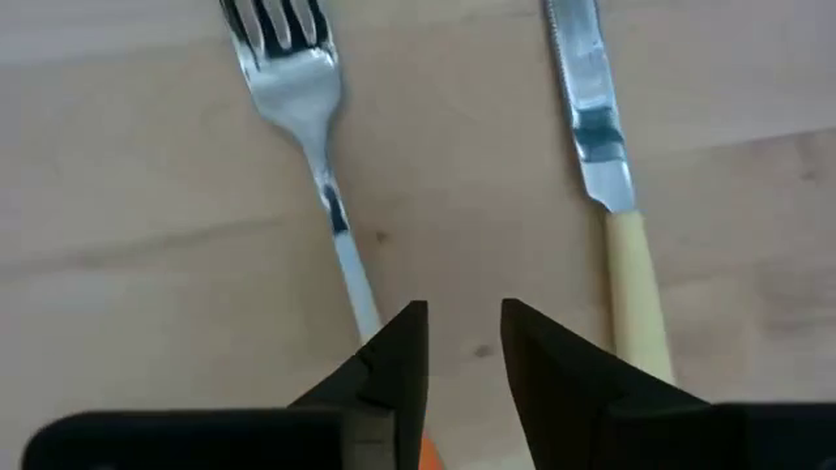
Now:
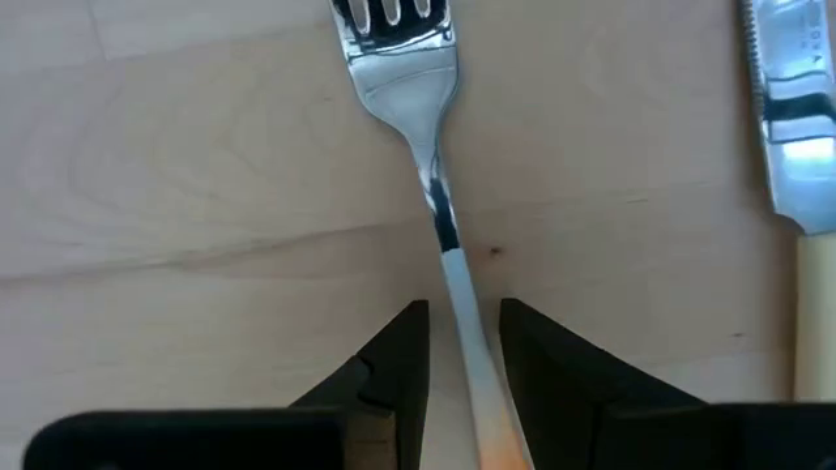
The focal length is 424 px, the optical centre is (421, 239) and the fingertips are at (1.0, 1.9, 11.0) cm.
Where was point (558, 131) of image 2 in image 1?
[424, 135]
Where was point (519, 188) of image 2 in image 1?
[396, 183]
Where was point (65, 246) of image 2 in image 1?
out of view
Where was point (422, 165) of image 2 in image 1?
[316, 166]
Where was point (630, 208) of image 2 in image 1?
[483, 197]
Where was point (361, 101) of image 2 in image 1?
[258, 110]
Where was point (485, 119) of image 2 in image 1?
[364, 126]
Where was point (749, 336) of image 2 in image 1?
[578, 298]
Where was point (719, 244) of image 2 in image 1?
[551, 224]
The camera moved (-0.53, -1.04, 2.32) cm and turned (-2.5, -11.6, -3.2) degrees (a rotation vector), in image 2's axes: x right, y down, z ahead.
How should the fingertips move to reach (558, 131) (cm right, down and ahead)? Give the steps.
Match in image 1: (424, 135)
Lens distortion: small
With the camera's turn undone = (424, 135) rotated by (2.5, 11.6, 3.2) degrees = (518, 115)
Disparity in x = 518 − 558 = -40 px
Pixels from centre = 518 − 421 = 97 px
Depth = (focal length × move right − pixels from centre × move ahead) / disparity = (424 × (-0.53) − 97 × 2.32) / (-40) = (-224.72 − 225.04) / (-40) = -449.76 / (-40) = 11.2 cm
Right of the camera = (x − centre x) × depth / focal length = (558 − 421) × 11.2 / 424 = 3.6 cm
Down from the camera = (y − centre y) × depth / focal length = (131 − 239) × 11.2 / 424 = -2.9 cm
From the fingertips = (right, down, depth) − fingertips = (3.6, -2.9, 11.2) − (1.0, 1.9, 11.0) = (2.6, -4.8, 0.2) cm
Between the fingers? no
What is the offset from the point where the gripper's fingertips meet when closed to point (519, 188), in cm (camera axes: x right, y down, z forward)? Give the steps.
Match in image 1: (396, 183)
Lens distortion: small
With the camera's turn undone = (396, 183) rotated by (2.5, 11.6, 3.2) degrees = (486, 164)
Disparity in x = 486 − 519 = -33 px
Pixels from centre = 486 − 421 = 65 px
Depth = (focal length × move right − pixels from centre × move ahead) / disparity = (424 × (-0.53) − 65 × 2.32) / (-33) = (-224.72 − 150.8) / (-33) = -375.52 / (-33) = 11.4 cm
Right of the camera = (x − centre x) × depth / focal length = (519 − 421) × 11.4 / 424 = 2.6 cm
Down from the camera = (y − centre y) × depth / focal length = (188 − 239) × 11.4 / 424 = -1.4 cm
From the fingertips = (right, down, depth) − fingertips = (2.6, -1.4, 11.4) − (1.0, 1.9, 11.0) = (1.6, -3.3, 0.4) cm
Between the fingers? no
